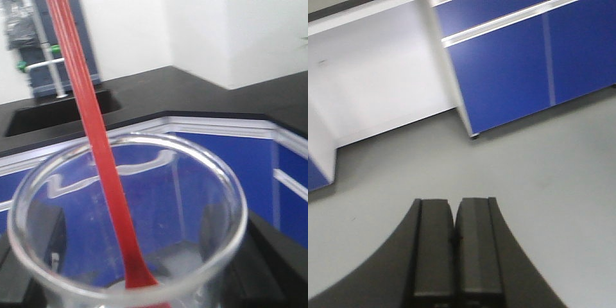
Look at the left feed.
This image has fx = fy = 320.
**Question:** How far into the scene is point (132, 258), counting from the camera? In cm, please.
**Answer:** 9.9 cm

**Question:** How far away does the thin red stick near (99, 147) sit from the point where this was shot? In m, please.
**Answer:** 0.092 m

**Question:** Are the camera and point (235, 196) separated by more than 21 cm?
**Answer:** nope

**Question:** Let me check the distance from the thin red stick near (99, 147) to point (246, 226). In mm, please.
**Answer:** 50 mm

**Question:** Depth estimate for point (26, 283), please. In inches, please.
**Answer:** 3.1 in

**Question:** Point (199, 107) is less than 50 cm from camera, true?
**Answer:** nope

